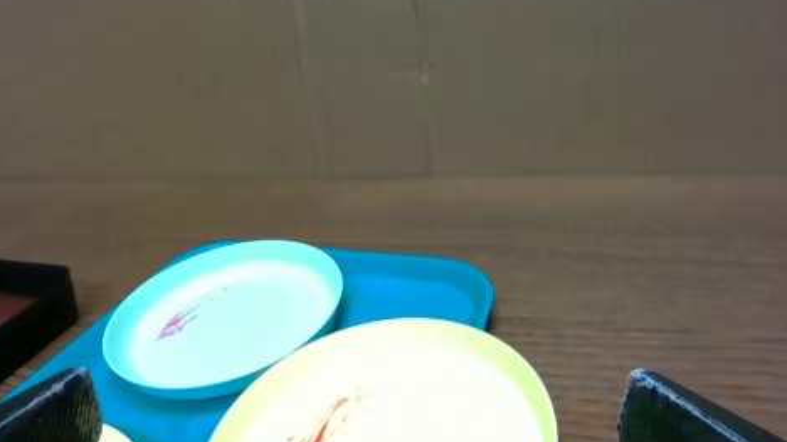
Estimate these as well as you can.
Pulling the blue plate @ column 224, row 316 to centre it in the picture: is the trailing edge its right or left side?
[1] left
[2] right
1

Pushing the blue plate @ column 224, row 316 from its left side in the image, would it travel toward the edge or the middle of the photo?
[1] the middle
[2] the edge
1

